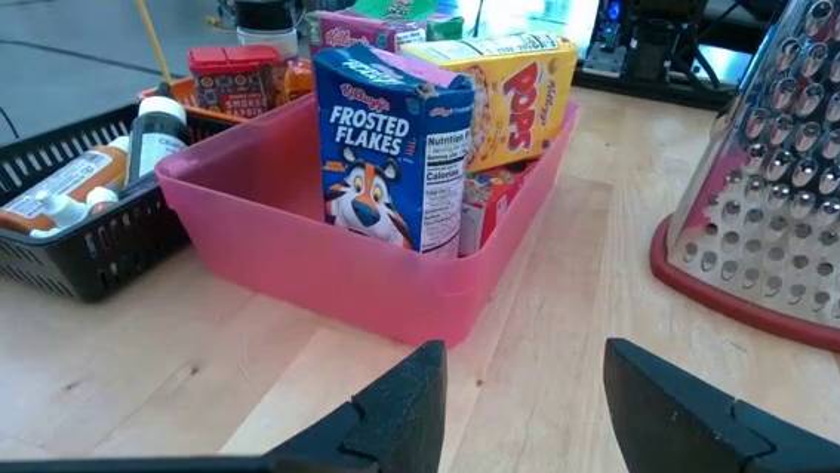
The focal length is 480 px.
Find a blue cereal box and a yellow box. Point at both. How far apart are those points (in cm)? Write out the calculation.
Blue cereal box: pixel (394, 149), depth ≈ 23.5 cm
Yellow box: pixel (504, 89), depth ≈ 30.2 cm
Difference across the image ≈ 7.9 cm
Depth difference = 30.2 - 23.5 = 6.7 cm
Total distance = √(difference across the image² + depth difference²) = √(7.9² + 6.7²) = 10.4 cm
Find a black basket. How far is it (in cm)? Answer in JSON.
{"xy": [89, 243], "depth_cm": 24.0}
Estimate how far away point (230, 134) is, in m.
0.30
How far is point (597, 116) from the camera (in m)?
0.58
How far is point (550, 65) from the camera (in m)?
0.32
